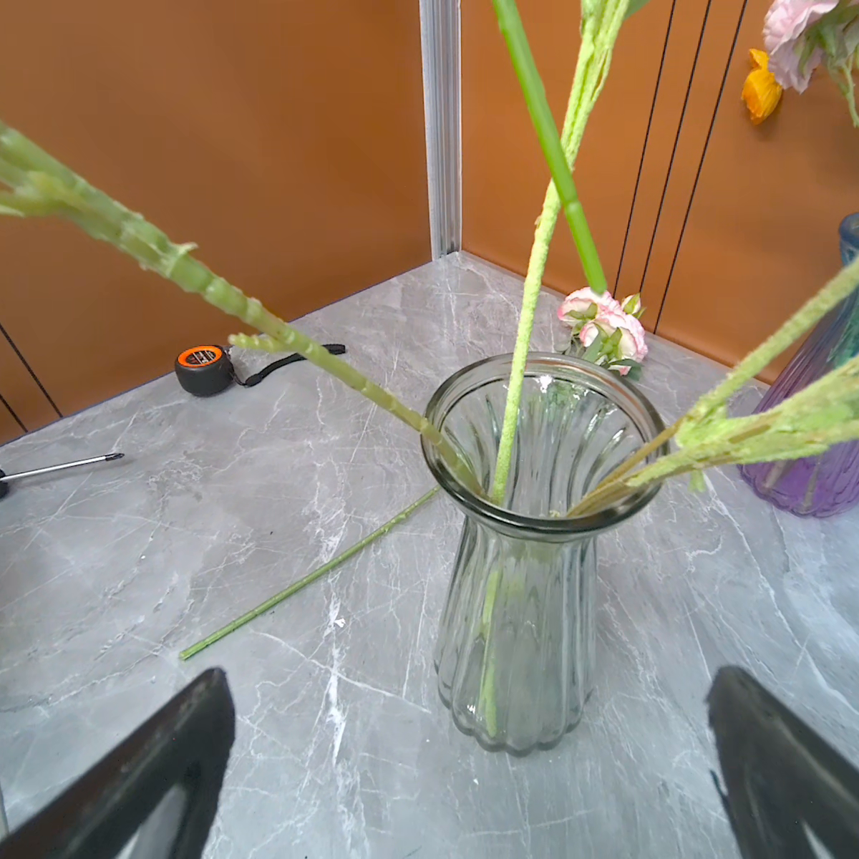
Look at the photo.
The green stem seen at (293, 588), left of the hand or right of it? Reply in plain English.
Confirmed: left.
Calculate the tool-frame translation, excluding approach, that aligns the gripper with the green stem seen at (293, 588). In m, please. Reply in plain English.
Shift 0.134 metres left and 0.195 metres down.
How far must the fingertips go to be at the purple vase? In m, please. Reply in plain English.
Estimated at 0.430 metres.
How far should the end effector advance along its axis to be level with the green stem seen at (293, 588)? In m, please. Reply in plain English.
Around 0.219 metres forward.
